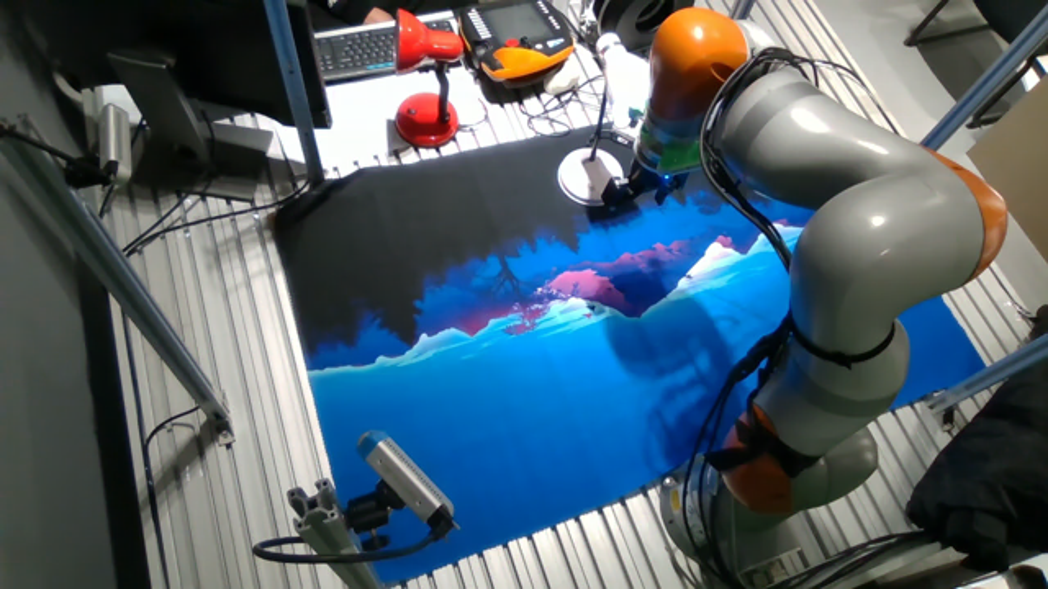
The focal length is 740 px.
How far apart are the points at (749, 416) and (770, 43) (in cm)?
49.7
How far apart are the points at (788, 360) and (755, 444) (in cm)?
12.2
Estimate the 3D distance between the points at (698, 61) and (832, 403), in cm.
45.3
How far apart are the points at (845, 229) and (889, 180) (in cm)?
8.2
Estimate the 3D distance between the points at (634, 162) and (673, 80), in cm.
24.2
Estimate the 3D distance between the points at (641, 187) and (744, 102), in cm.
38.2
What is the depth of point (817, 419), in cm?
87.6
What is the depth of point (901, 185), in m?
0.728
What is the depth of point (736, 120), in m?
0.881
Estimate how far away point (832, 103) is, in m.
0.835
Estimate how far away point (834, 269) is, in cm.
71.3
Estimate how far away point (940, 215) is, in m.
0.707
